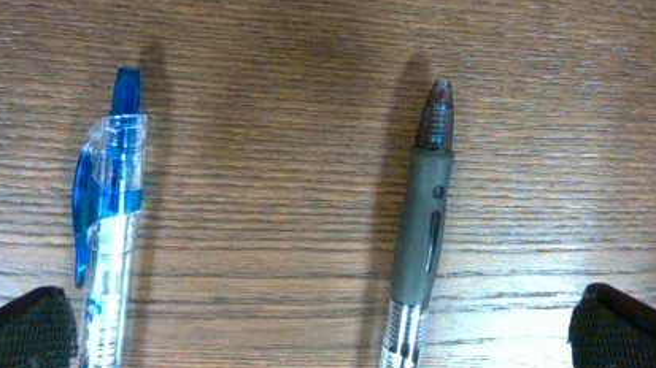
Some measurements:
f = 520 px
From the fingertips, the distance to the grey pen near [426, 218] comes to 4.1 centimetres.
